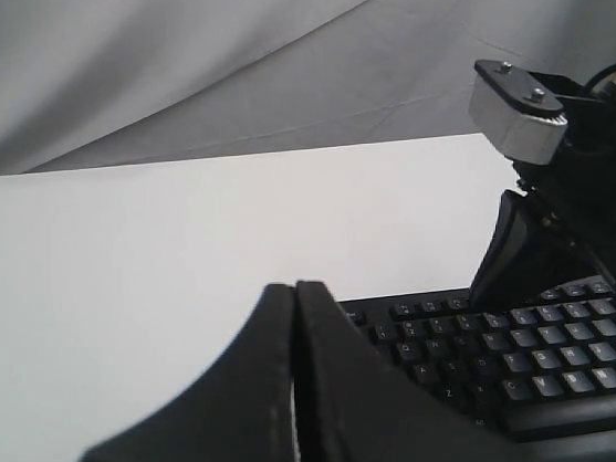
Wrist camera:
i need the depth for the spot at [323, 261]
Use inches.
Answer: About 18.5 inches.
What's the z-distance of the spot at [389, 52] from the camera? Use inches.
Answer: About 40.3 inches.
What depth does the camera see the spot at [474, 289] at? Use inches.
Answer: About 13.3 inches.
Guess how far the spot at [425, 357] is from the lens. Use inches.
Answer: About 13.9 inches.
